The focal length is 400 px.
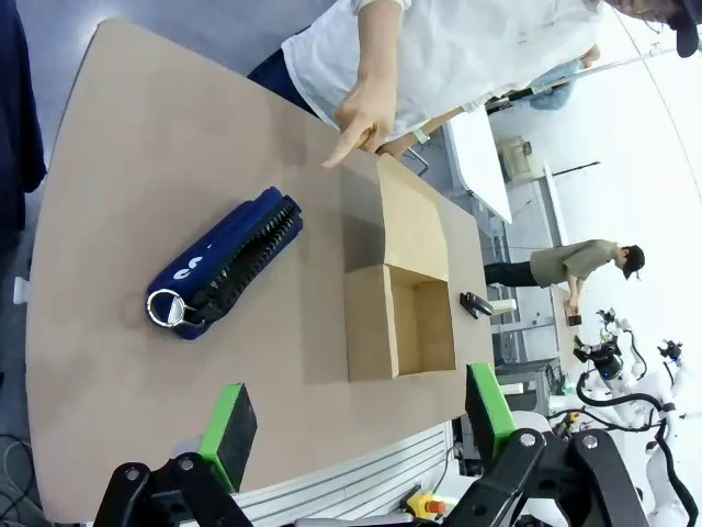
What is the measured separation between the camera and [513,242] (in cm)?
432.2

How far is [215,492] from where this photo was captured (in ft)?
0.265

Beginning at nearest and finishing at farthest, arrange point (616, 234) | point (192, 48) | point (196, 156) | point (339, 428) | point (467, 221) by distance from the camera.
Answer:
point (196, 156) < point (339, 428) < point (467, 221) < point (192, 48) < point (616, 234)

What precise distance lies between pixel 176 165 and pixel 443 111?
0.609 m

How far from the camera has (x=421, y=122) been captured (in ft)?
2.862

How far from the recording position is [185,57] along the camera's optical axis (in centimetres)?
48.4

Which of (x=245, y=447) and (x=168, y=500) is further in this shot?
(x=245, y=447)

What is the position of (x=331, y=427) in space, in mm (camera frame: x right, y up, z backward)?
(-30, -244, -581)

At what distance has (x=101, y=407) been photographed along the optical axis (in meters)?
0.329

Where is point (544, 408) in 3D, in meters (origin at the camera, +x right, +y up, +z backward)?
(1.306, -0.941, -2.356)

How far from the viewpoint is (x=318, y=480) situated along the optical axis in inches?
27.73

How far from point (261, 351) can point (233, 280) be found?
154 mm

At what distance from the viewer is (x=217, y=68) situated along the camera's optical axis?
52.8 cm

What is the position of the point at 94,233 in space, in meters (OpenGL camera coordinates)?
(-0.270, 0.038, -0.358)

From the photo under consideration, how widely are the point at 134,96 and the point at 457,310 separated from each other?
88.7 cm

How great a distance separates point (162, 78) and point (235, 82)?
130mm

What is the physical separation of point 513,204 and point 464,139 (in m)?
3.339

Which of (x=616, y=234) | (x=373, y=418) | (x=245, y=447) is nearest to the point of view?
(x=245, y=447)

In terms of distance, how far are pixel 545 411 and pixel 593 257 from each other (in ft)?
3.661

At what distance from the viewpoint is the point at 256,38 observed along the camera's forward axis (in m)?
1.897

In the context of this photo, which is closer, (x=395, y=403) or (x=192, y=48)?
(x=395, y=403)

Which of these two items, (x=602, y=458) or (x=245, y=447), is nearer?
(x=602, y=458)

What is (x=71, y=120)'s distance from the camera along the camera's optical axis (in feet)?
1.130
